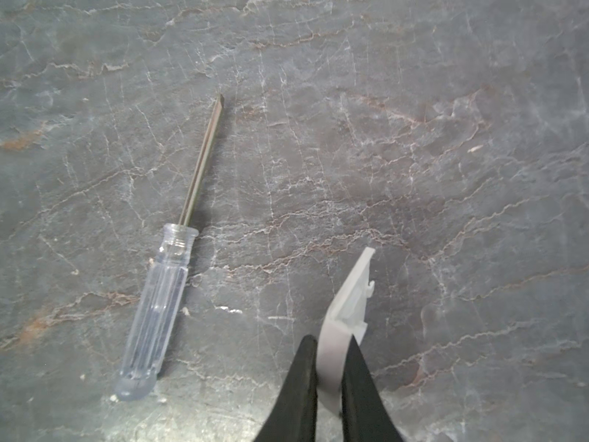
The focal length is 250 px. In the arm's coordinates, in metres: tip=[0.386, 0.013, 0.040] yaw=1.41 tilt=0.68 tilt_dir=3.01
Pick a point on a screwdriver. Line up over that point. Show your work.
Screwdriver: at (150, 332)
Spot straight below the gripper: (327, 352)
Gap right in the picture ~ -0.090 m
Gap up in the picture ~ 0.001 m
Picture right, in the arm's axes = (cos(yaw), sin(yaw)) = (cos(1.41), sin(1.41)) = (0.160, 0.987)
Picture up, in the arm's axes = (-sin(yaw), cos(yaw)) = (-0.987, 0.160)
Move = gap right * picture right + gap up * picture up = -0.090 * (0.160, 0.987) + 0.001 * (-0.987, 0.160) = (-0.015, -0.089) m
Target = tip + move = (0.386, 0.013) + (-0.015, -0.089) = (0.371, -0.076) m
Length of the move = sqrt((-0.015)**2 + (-0.089)**2) = 0.090 m
Lined up already (within 0.02 m)? 0.090 >= 0.02, so no
